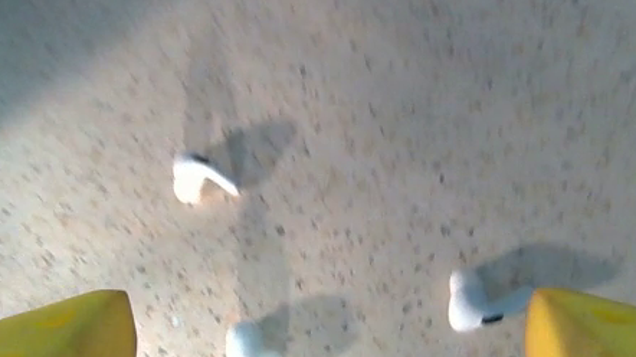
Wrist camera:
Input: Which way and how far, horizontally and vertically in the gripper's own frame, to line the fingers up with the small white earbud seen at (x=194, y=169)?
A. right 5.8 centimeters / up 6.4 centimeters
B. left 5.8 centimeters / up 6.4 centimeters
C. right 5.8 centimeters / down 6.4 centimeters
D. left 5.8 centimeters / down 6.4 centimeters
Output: D
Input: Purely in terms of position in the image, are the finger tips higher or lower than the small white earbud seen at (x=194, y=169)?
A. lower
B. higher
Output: A
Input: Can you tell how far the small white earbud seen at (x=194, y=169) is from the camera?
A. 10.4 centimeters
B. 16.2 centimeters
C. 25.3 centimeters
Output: C
